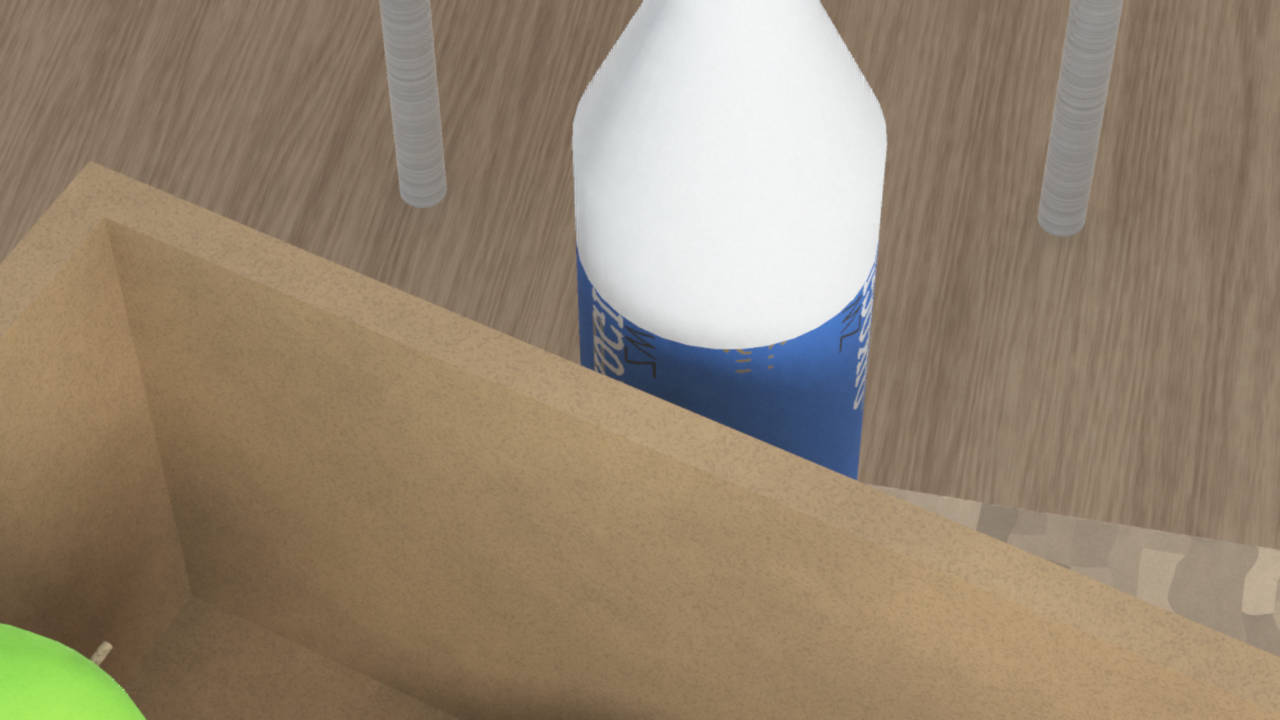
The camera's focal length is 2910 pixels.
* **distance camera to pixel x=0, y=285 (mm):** 696
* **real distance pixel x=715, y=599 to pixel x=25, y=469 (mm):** 174
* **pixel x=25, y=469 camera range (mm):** 721
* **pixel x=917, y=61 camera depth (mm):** 1804
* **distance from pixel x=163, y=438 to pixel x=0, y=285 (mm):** 95
